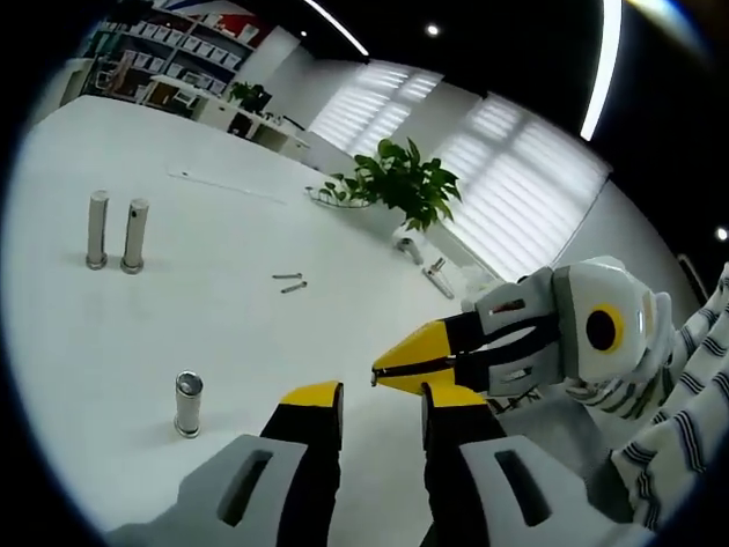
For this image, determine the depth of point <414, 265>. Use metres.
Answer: I'd estimate 0.89 metres.
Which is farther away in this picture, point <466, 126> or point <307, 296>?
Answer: That would be point <466, 126>.
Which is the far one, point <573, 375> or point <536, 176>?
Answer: Farther: point <536, 176>
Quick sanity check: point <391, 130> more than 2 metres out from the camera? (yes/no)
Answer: yes
